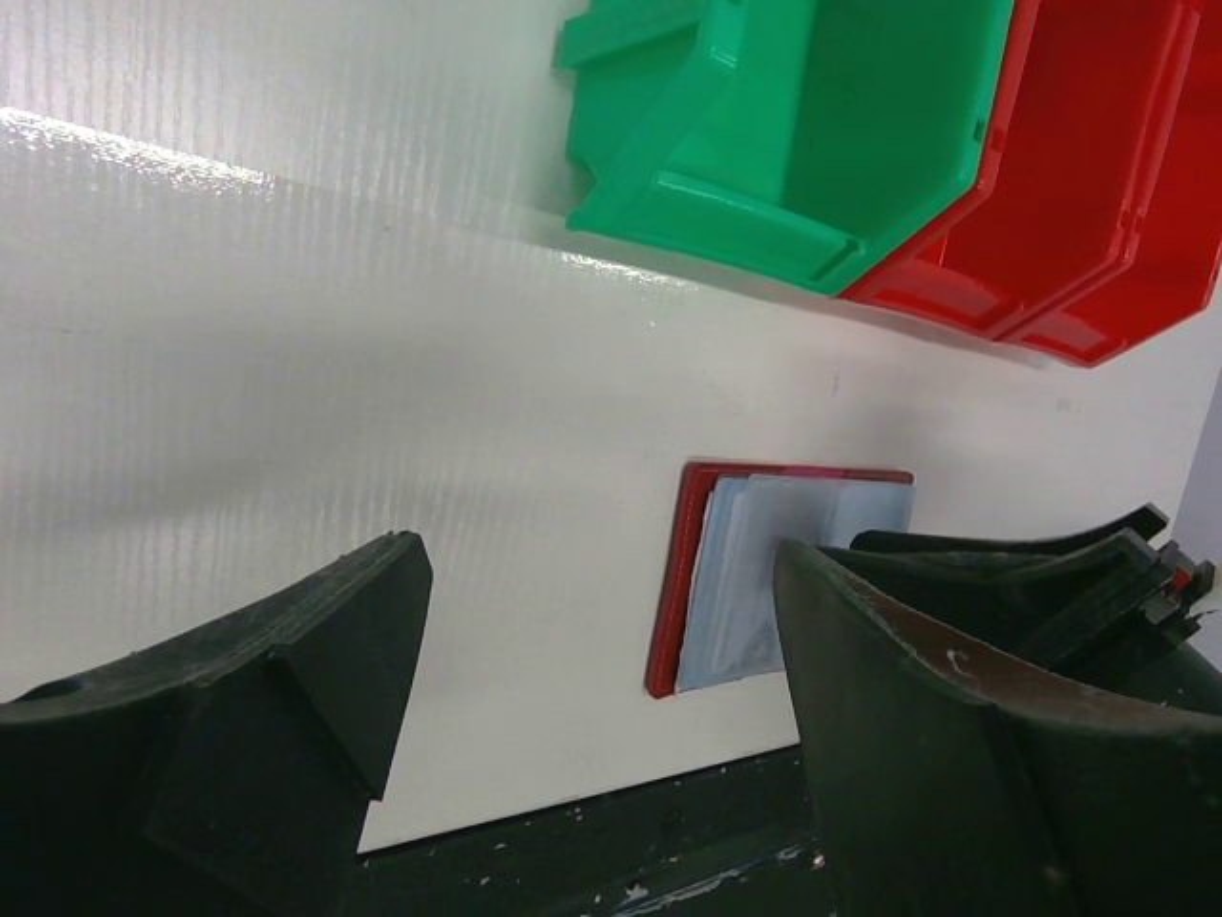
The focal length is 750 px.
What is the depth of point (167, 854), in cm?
6.8
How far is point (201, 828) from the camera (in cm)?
7.1
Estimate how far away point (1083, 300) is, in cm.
38.9
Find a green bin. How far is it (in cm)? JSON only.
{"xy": [778, 138], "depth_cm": 29.1}
